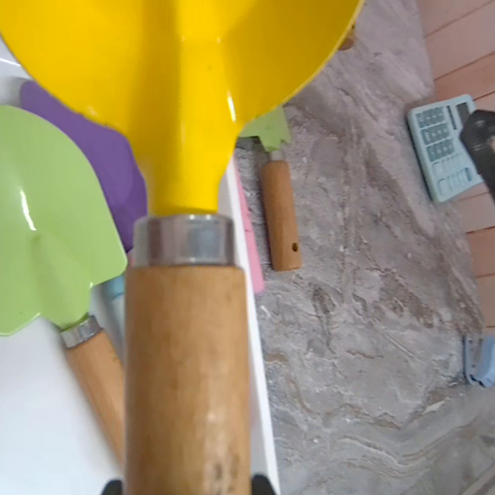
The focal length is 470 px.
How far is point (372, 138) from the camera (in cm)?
51.9
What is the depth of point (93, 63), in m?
0.083
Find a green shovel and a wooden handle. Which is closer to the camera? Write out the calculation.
Green shovel: at (25, 214), depth ≈ 21.9 cm
Wooden handle: at (187, 379), depth ≈ 7.2 cm
Depths: 7.2 < 21.9
Closer to the camera: wooden handle
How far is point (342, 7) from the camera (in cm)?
8.3
